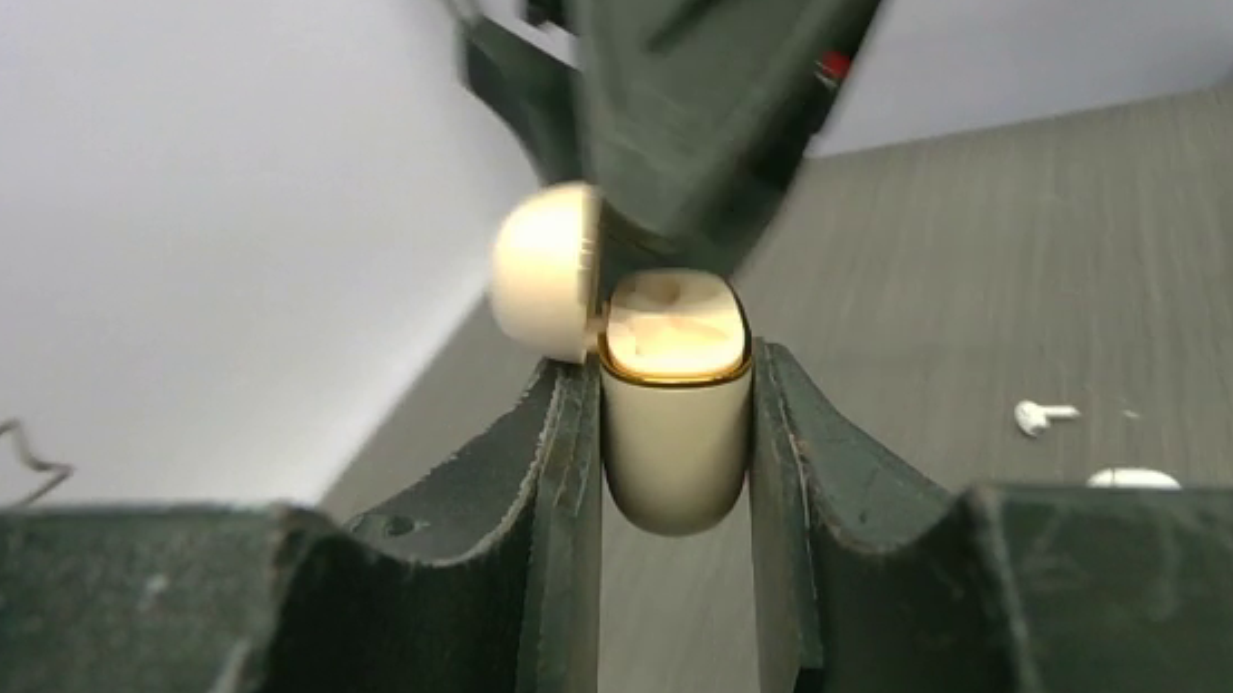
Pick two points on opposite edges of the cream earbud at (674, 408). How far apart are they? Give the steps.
True size ≈ 4.1 cm
Edge pixels: (674, 270), (674, 535)
Size in pixels = 535 − 270 = 265 px
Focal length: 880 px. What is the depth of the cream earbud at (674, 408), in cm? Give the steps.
Depth = focal length × true size ÷ size in pixels = 880 × 4.1 ÷ 265 = 13.6 cm
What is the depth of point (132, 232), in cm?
65.7
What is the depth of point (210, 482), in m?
0.69
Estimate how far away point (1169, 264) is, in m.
0.55
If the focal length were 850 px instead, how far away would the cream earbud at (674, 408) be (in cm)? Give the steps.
Depth = focal length × true size ÷ size in pixels = 850 × 4.1 ÷ 265 = 13.2 cm
